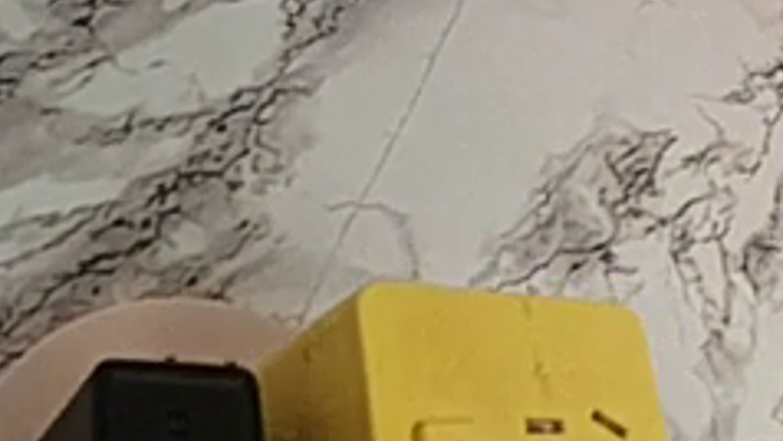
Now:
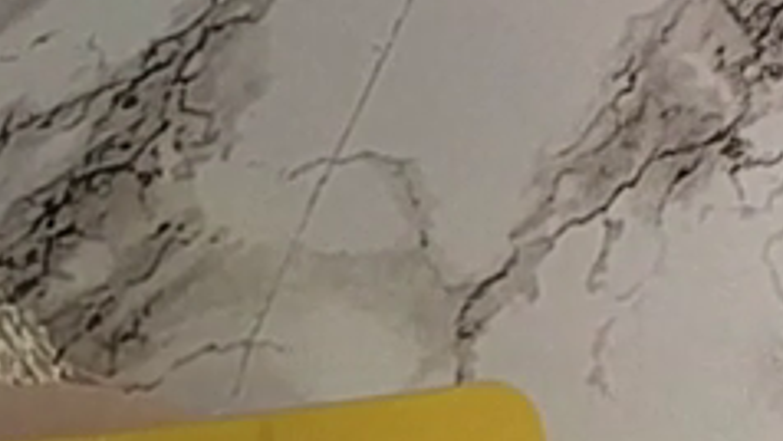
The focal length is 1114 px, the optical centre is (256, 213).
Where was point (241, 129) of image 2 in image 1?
[298, 168]
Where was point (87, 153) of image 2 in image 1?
[190, 156]
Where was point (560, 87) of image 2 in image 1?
[503, 191]
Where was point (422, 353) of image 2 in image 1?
hidden
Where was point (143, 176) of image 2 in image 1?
[229, 183]
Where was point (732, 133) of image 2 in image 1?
[606, 247]
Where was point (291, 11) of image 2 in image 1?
[333, 93]
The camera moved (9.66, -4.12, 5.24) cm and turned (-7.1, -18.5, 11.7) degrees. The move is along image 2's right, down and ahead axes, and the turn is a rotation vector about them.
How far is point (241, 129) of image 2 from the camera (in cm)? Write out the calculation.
In image 1: (298, 168)
Lens distortion: small
Corrected for the turn = (298, 168) rotated by (7.1, 18.5, -11.7) degrees = (651, -27)
Shift in x = 651 - 241 = 410 px
Pixels from centre = 651 - 256 = 395 px
Depth = (focal length * move right - pixels from centre * move ahead) / shift = (1114 * 9.66 - 395 * 5.24) / 410 = (10761.24 - 2069.8) / 410 = 8691.44 / 410 = 21.2 cm
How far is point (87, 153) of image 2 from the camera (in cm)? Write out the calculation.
In image 1: (190, 156)
Lens distortion: small
Corrected for the turn = (190, 156) rotated by (7.1, 18.5, -11.7) degrees = (531, -11)
Shift in x = 531 - 87 = 444 px
Pixels from centre = 531 - 256 = 275 px
Depth = (focal length * move right - pixels from centre * move ahead) / shift = (1114 * 9.66 - 275 * 5.24) / 444 = (10761.24 - 1441) / 444 = 9320.24 / 444 = 21.0 cm
